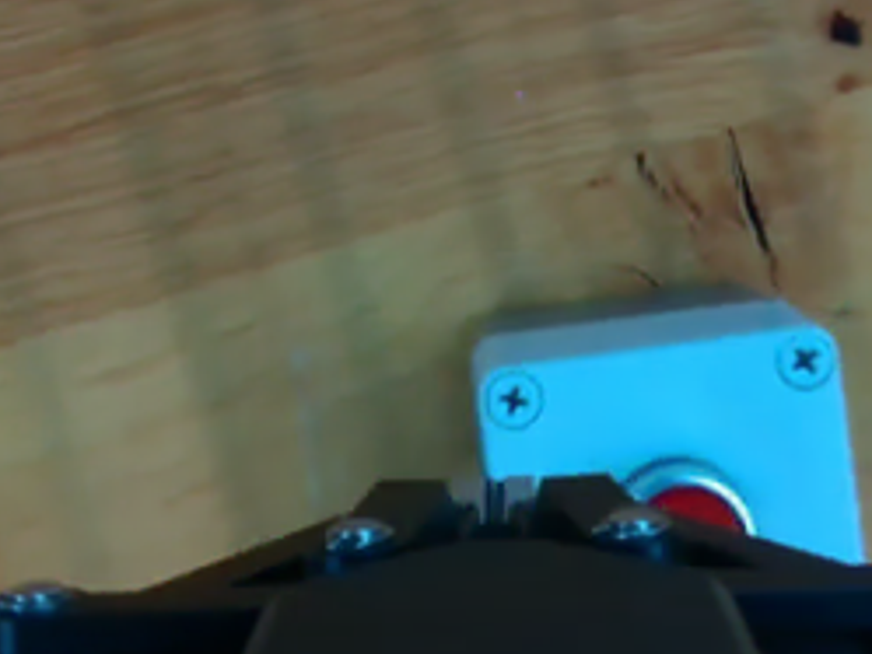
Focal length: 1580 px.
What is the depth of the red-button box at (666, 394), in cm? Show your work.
Actual size ≈ 8.0 cm
Endpoints: (472, 351), (848, 436)
Size in pixels = √((848 - 472)² + (436 - 351)²) = 385 px
Distance = focal length × actual size / size in pixels = 1580 × 8.0 / 385 = 32.8 cm
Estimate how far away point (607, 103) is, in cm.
40.5
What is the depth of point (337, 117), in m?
0.40
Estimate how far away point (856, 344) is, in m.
0.41
